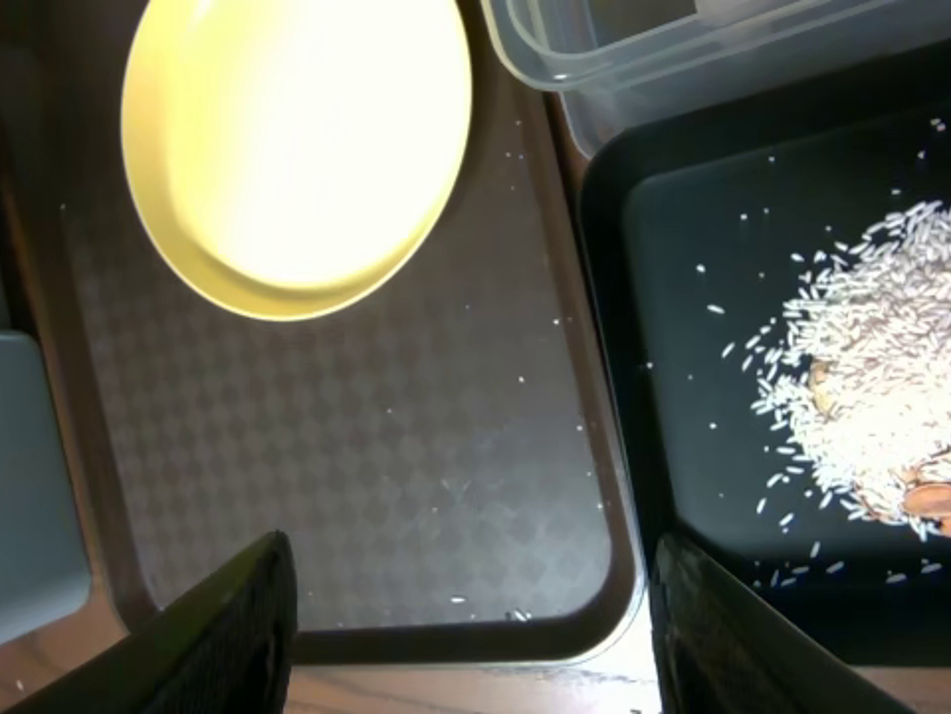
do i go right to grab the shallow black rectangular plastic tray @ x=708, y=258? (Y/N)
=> Y.
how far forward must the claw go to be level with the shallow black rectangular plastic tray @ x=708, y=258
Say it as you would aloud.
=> One hundred sixty-six millimetres.
